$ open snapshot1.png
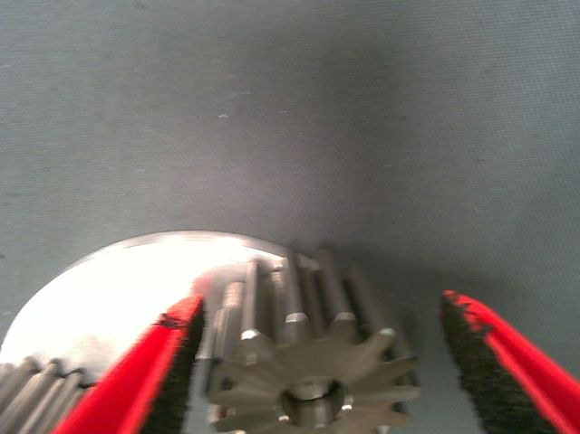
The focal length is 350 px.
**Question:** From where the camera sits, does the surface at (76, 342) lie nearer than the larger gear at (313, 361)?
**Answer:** No.

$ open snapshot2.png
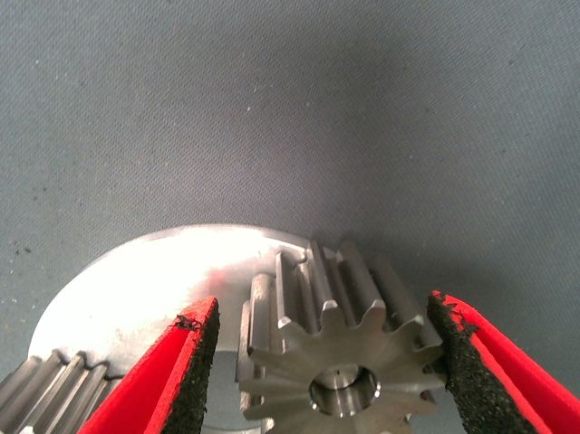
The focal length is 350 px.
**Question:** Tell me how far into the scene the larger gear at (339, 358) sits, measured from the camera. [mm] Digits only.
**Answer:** 75

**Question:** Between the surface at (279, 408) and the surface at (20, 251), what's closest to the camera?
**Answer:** surface at (279, 408)

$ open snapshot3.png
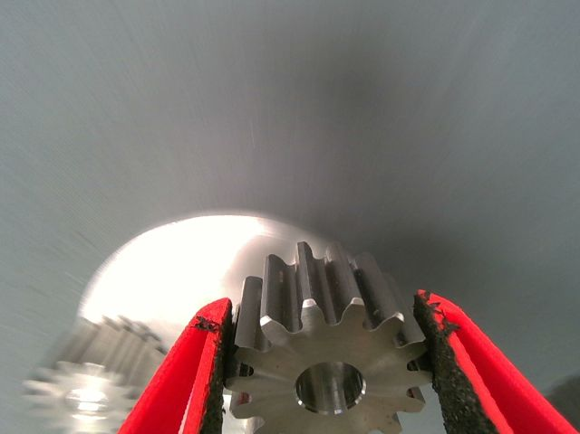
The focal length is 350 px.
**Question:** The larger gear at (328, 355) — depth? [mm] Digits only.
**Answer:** 77

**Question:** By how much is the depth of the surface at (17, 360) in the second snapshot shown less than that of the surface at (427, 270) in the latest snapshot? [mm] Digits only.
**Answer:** 34

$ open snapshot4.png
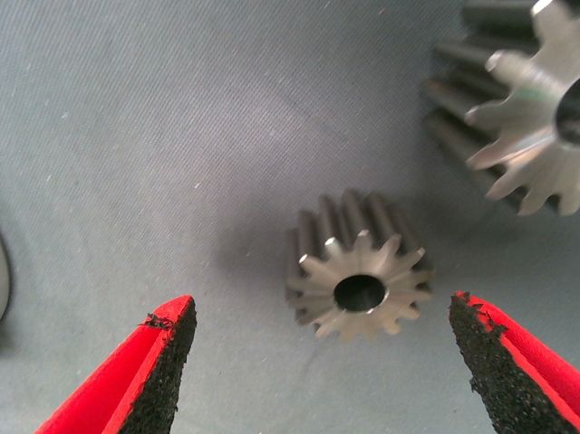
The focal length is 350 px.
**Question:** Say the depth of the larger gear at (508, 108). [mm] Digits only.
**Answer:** 69

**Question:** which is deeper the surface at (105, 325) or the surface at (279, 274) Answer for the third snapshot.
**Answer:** surface at (105, 325)

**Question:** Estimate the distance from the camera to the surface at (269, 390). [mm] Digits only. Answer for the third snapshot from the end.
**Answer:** 77

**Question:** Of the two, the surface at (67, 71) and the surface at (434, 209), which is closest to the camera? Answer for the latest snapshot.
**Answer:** surface at (67, 71)

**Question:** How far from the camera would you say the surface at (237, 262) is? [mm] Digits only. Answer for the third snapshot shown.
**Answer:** 140

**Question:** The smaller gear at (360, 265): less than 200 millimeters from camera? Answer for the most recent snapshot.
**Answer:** Yes.

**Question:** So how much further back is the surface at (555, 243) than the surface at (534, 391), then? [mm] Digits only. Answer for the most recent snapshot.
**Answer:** 59

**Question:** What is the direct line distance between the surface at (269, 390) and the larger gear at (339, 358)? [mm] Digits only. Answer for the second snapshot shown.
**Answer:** 17

